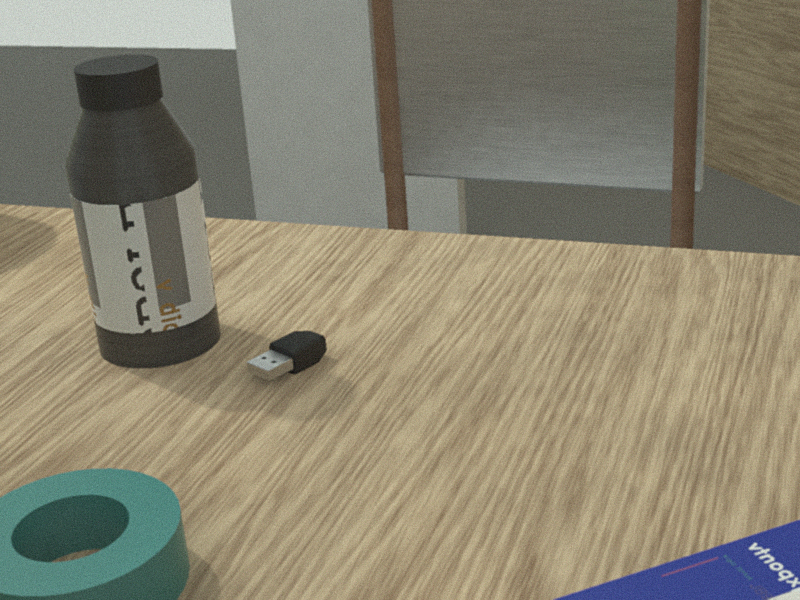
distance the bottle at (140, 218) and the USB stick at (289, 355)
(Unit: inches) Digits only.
2.9
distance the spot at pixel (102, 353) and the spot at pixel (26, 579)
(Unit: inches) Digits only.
6.6
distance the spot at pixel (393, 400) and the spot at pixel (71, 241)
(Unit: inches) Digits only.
9.3
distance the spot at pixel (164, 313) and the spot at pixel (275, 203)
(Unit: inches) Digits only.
96.0
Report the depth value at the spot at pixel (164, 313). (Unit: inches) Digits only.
18.1
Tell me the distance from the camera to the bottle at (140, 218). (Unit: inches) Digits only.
17.5
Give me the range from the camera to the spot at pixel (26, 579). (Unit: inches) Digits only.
12.6
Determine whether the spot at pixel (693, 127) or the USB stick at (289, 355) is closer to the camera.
USB stick at (289, 355)
